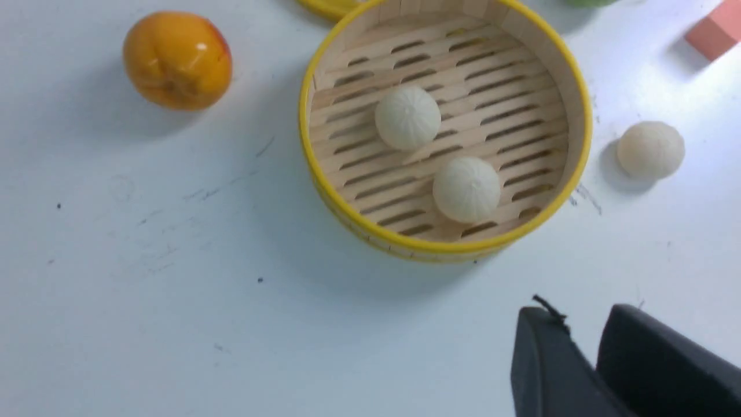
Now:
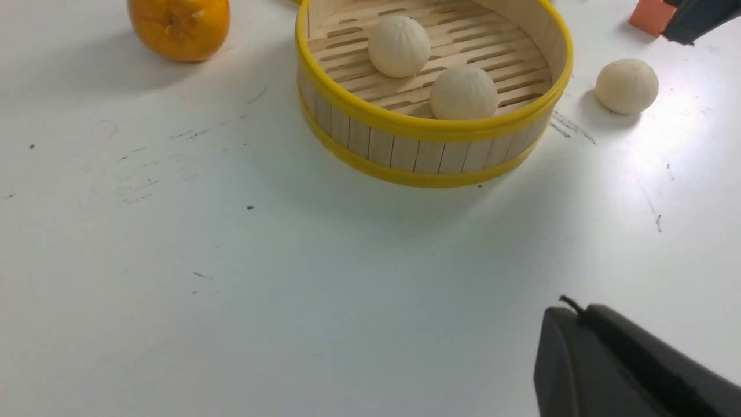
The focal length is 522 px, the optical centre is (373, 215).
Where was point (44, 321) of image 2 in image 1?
[95, 391]
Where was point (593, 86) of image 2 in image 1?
[617, 136]
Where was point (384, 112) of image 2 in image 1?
[379, 229]
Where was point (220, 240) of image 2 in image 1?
[232, 317]
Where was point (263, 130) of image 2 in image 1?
[271, 188]
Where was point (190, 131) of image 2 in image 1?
[202, 189]
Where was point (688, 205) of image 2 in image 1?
[676, 290]
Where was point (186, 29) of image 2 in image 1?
[190, 91]
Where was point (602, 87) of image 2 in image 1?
[624, 152]
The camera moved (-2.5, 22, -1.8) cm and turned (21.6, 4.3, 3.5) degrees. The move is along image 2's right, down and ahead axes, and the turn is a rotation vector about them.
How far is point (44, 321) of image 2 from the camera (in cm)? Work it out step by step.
In image 1: (95, 391)
Lens distortion: small
With the camera's turn undone = (95, 391) rotated by (-21.6, -4.3, -3.5) degrees = (-17, 701)
Parallax in y = 701 - 321 = 380 px
Pixels from centre = 701 - 215 = 486 px
Depth = (focal length * move down - pixels from centre * move ahead) / parallax = (522 * 22 - 486 * (-1.8)) / 380 = (11484 - (-874.8)) / 380 = 12358.8 / 380 = 32.5 cm
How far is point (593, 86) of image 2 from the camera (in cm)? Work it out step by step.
In image 1: (617, 136)
Lens distortion: small
With the camera's turn undone = (617, 136) rotated by (-21.6, -4.3, -3.5) degrees = (573, 321)
Parallax in y = 321 - 86 = 235 px
Pixels from centre = 321 - 215 = 106 px
Depth = (focal length * move down - pixels from centre * move ahead) / parallax = (522 * 22 - 106 * (-1.8)) / 235 = (11484 - (-190.8)) / 235 = 11674.8 / 235 = 49.7 cm
